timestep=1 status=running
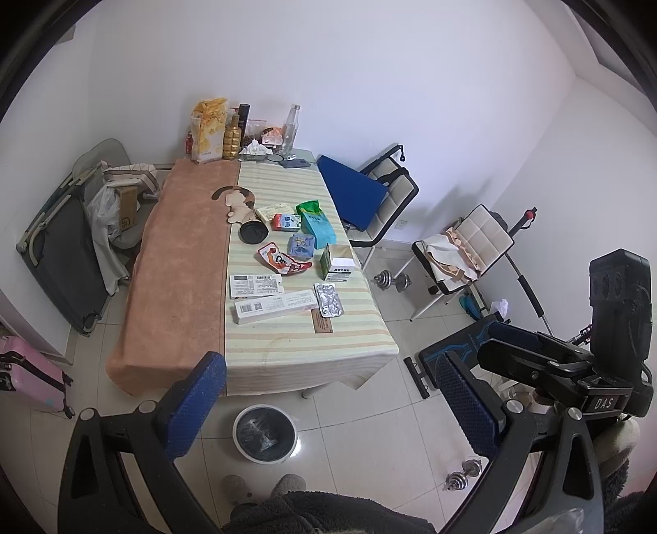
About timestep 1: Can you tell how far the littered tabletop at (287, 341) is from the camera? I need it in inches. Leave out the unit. 23.8
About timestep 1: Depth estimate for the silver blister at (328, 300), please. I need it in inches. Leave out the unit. 28.4
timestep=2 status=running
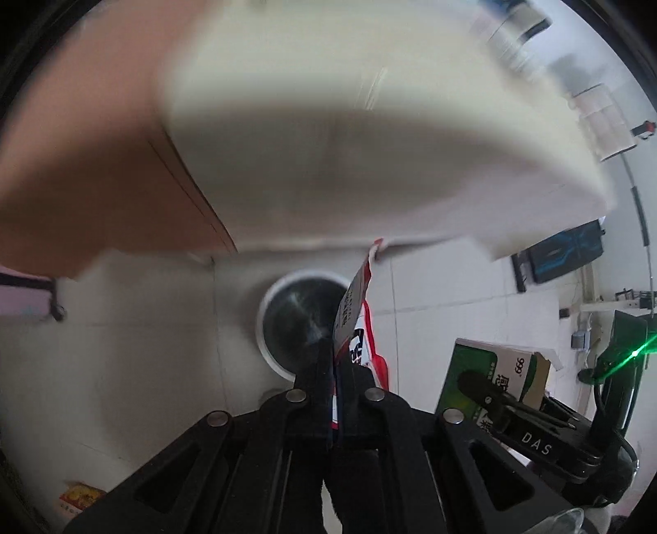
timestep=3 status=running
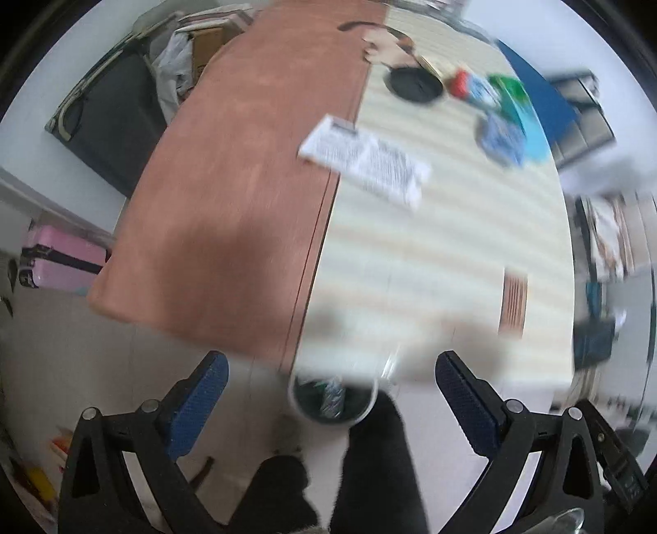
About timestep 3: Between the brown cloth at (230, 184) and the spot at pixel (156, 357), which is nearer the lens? brown cloth at (230, 184)
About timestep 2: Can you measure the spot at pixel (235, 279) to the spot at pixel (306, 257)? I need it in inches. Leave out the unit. 10.1
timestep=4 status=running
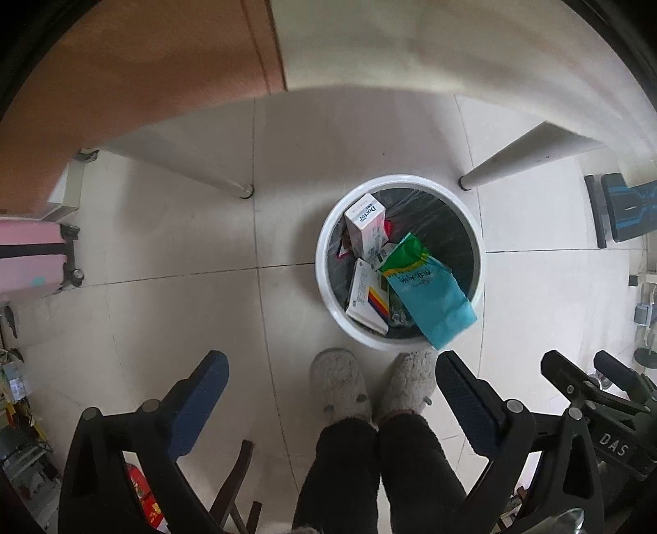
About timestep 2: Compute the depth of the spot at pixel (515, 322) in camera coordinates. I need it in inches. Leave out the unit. 39.7
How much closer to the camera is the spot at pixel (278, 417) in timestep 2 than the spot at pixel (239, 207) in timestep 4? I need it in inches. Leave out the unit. 21.8
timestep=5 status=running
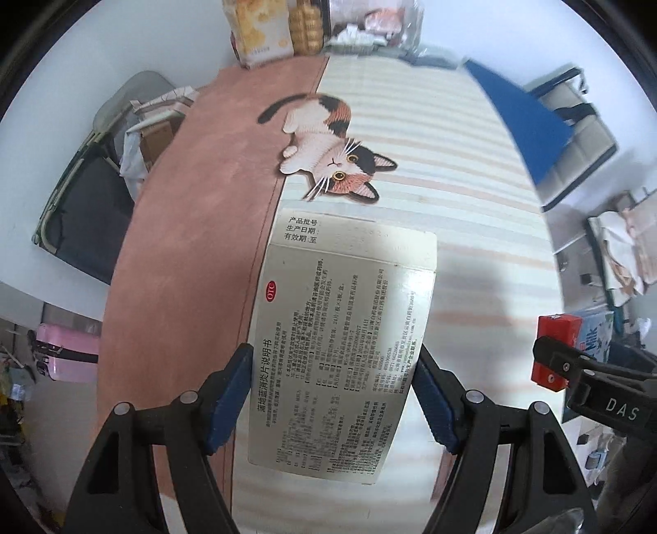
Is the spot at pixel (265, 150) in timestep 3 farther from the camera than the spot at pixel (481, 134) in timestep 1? No.
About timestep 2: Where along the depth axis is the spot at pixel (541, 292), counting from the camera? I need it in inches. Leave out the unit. 42.5
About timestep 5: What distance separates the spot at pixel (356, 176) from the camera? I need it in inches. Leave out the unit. 15.1
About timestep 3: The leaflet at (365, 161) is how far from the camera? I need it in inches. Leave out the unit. 11.8
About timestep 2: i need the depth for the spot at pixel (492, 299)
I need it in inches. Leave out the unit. 38.9
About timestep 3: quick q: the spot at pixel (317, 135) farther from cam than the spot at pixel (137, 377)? No.
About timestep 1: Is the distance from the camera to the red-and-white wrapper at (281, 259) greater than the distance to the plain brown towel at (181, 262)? Yes.
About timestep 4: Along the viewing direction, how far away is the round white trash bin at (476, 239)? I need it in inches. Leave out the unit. 13.2
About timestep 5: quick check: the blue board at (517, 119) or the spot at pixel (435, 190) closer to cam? spot at pixel (435, 190)
